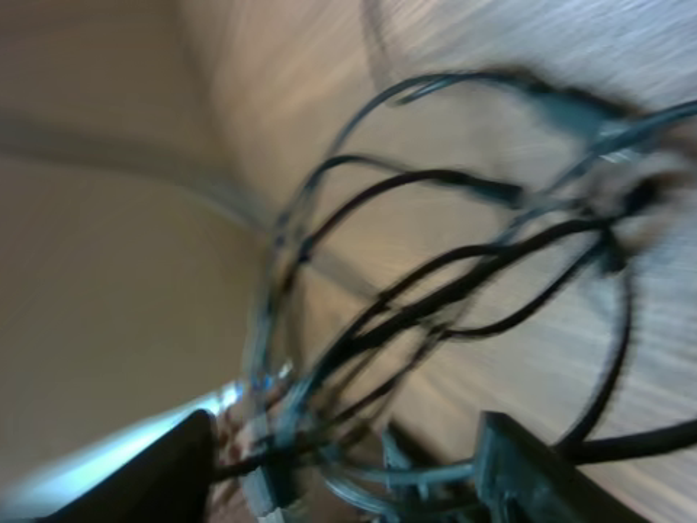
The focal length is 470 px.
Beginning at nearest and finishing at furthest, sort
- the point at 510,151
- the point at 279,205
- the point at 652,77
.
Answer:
the point at 652,77 < the point at 510,151 < the point at 279,205

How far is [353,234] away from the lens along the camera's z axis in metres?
0.447

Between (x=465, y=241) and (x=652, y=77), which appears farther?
(x=465, y=241)

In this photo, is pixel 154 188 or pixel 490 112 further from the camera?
pixel 154 188

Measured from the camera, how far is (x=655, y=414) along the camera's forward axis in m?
0.199

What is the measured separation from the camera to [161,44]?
0.774 meters

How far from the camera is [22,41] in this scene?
0.707 metres

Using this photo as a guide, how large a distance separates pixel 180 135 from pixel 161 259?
21.6cm

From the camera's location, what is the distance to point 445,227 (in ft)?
0.969

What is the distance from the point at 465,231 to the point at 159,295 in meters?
0.691

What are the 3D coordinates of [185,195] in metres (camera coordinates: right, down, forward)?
(-0.286, -0.116, 0.827)

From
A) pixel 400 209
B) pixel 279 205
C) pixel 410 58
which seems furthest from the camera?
pixel 279 205

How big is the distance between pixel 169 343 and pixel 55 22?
54.4 centimetres

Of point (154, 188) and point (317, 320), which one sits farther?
point (154, 188)

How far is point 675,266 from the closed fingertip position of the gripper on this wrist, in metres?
0.139

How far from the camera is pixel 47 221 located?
75.6 cm

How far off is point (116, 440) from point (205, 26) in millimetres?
695

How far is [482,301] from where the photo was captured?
0.948 ft

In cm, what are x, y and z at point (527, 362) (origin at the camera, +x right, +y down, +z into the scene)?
(10.4, 5.8, 27.0)

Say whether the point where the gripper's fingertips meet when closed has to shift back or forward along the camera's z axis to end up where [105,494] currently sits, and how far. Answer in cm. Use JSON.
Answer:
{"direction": "back", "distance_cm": 3.4}

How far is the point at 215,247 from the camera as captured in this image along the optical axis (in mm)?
858

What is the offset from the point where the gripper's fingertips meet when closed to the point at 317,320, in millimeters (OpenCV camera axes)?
(-49, 57, 644)

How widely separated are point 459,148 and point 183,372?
756 millimetres

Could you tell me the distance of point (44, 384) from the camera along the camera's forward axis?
0.777m

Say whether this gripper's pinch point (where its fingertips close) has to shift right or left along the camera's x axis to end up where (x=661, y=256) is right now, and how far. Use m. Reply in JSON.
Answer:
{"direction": "right", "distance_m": 0.113}

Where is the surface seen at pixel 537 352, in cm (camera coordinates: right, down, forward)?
(10.4, 5.0, 25.8)

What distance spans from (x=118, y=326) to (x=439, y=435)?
0.607 metres
